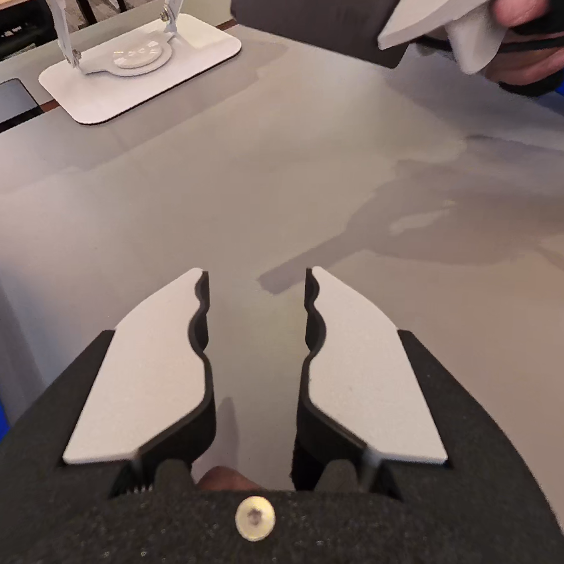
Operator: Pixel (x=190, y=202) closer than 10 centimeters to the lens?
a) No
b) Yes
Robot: a)
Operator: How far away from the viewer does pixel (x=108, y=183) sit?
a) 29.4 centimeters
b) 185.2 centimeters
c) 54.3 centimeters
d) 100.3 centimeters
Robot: a)
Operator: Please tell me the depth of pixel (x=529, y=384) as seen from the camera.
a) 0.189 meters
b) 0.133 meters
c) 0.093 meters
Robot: a)
